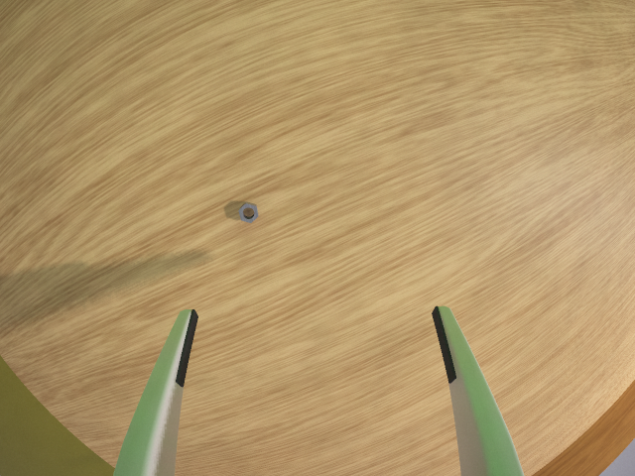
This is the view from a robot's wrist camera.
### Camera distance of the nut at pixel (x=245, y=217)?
16 cm

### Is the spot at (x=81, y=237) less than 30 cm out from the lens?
Yes

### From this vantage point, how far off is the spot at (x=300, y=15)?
13 cm

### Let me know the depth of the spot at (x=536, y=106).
17 cm

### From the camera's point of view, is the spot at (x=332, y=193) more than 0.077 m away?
Yes

